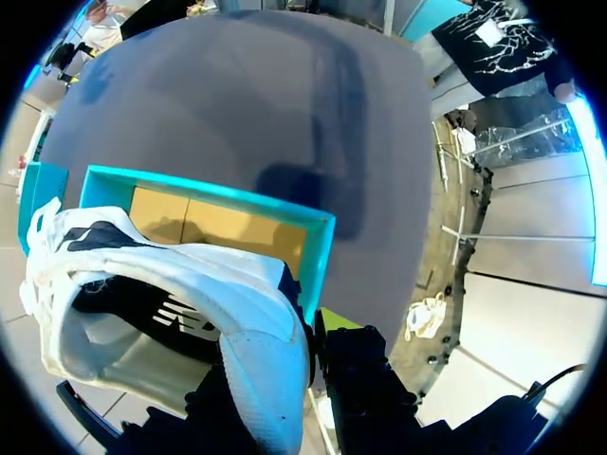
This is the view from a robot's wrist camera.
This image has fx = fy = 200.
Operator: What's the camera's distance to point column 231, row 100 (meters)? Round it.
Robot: Around 0.32m.
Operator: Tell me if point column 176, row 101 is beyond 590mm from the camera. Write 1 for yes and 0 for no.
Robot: 0
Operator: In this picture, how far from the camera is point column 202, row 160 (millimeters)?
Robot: About 312mm from the camera.
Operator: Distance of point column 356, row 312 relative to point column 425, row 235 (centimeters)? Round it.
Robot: 21cm
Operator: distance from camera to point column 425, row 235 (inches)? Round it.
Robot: Roughly 14in.
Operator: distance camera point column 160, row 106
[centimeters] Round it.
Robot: 30cm.
